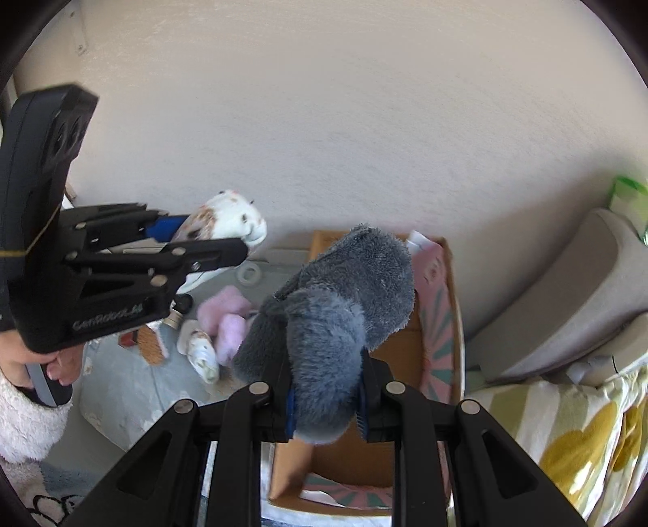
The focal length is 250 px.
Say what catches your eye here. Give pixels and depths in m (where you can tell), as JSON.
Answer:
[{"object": "tape ring", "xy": [249, 274]}, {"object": "white patterned sock", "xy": [203, 357], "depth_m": 0.320}, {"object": "white fleecy sleeve", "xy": [28, 414]}, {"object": "open cardboard box", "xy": [442, 365]}, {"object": "grey cushioned seat", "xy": [567, 308]}, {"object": "yellow-patterned blanket", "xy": [567, 438]}]

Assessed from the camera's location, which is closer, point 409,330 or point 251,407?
point 251,407

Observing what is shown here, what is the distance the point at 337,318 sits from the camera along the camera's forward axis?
0.304 ft

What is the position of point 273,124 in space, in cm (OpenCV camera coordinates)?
(-5.7, -16.9, 24.0)

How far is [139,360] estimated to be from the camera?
33.2 centimetres

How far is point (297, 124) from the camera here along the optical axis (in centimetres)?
23.5

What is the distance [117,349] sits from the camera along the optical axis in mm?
338

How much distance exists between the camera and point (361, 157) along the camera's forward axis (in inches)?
9.88

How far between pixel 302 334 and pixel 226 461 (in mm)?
53

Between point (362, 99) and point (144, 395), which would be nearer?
point (362, 99)

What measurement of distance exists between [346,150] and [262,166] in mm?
111

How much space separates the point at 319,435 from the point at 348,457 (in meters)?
0.232

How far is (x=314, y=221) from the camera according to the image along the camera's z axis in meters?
0.351

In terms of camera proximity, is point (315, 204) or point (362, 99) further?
point (315, 204)

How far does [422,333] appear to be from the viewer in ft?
1.023

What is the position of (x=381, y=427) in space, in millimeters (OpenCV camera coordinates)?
(16, 44, 60)

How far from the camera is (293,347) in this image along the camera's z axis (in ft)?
0.286

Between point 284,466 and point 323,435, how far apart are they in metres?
0.176
